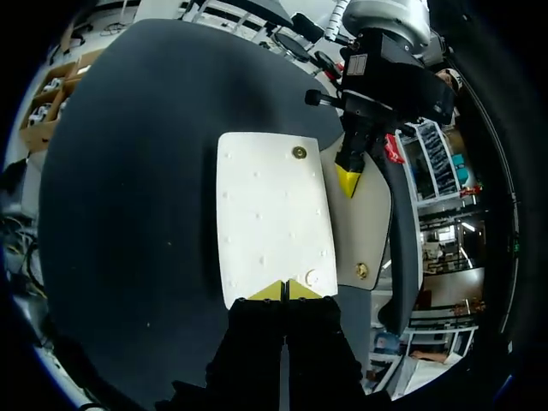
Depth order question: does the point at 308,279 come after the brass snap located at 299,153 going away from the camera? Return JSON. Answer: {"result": false}
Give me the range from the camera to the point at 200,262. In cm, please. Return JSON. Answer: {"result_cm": 19.2}
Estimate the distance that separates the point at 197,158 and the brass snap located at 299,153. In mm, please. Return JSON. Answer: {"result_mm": 133}
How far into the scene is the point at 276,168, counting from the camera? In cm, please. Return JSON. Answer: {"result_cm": 20.5}
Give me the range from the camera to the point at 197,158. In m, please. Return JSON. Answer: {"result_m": 0.212}
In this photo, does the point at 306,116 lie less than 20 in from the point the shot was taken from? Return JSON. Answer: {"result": true}
